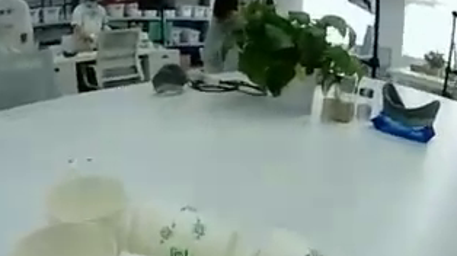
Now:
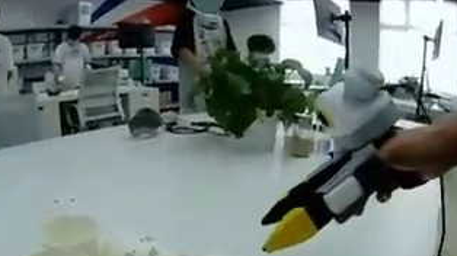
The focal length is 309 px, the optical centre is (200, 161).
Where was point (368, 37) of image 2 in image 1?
[394, 10]
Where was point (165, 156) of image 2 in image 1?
[192, 114]
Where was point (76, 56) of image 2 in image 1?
[94, 17]
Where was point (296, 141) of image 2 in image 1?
[336, 104]
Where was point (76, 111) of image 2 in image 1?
[94, 72]
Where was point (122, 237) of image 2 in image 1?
[157, 206]
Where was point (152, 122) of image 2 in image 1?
[176, 79]
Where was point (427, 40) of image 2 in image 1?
[456, 15]
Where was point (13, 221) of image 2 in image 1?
[20, 186]
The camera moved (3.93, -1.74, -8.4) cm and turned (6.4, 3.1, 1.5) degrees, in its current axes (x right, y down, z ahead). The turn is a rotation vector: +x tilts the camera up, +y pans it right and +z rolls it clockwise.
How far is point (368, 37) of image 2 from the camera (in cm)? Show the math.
In image 1: (394, 10)
Lens distortion: too large to triangulate
Depth: about 487.0 cm
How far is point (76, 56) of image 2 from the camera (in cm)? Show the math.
In image 1: (94, 17)
Lens distortion: too large to triangulate
Depth: about 391.7 cm
